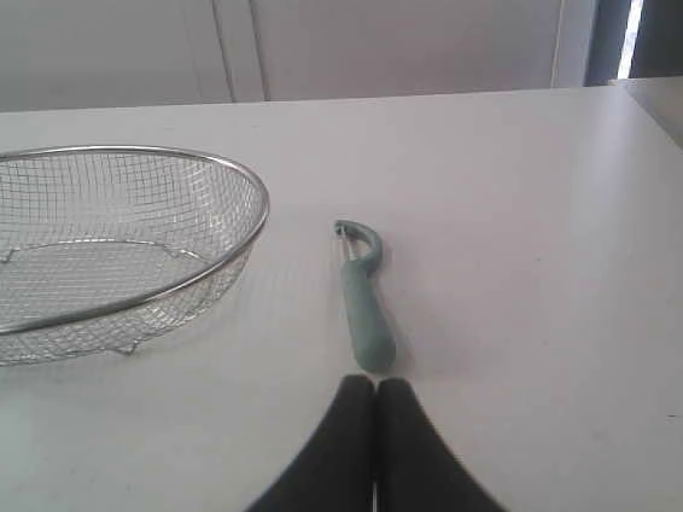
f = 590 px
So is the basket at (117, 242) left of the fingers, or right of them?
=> left
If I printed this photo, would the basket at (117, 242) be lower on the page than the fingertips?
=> nope
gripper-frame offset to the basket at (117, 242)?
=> left by 204 mm, down by 78 mm and forward by 357 mm
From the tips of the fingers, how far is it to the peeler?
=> approximately 221 mm
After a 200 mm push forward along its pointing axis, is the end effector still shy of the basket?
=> yep
